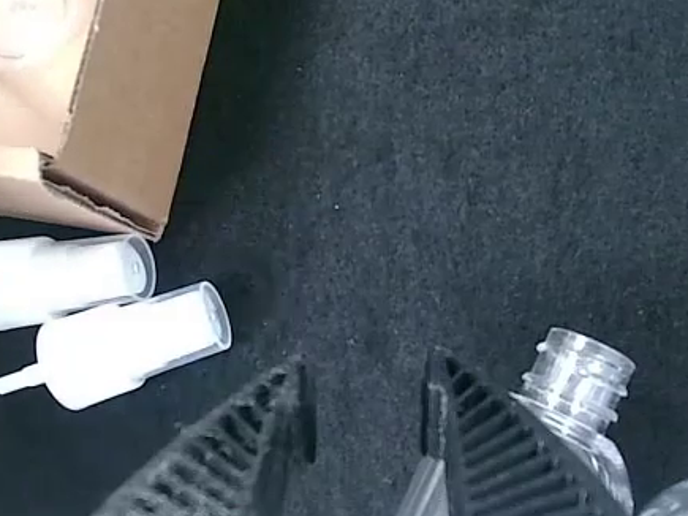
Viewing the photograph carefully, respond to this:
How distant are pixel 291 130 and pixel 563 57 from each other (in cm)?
8.7

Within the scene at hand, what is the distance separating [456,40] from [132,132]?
10.3 cm

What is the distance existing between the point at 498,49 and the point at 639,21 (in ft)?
0.137

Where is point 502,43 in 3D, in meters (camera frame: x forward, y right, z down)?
(0.224, 0.049, -0.066)

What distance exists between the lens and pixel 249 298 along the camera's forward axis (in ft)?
0.745

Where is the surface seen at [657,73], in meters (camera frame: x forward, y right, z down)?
(0.210, 0.092, -0.054)

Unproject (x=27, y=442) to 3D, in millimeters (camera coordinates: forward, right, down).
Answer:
(231, -101, 59)

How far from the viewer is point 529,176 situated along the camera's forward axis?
21.3cm

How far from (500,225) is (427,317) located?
0.114 ft

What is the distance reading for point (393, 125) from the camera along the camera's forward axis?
0.227m

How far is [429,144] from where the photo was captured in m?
0.223

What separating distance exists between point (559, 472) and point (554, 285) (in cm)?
10.2

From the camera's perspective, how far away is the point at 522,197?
21.2 cm

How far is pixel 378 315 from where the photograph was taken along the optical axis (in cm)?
21.4

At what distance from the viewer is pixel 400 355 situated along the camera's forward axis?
0.688 feet

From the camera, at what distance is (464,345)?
20.7cm

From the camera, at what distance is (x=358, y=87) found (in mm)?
233

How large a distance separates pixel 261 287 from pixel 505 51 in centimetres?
10.5
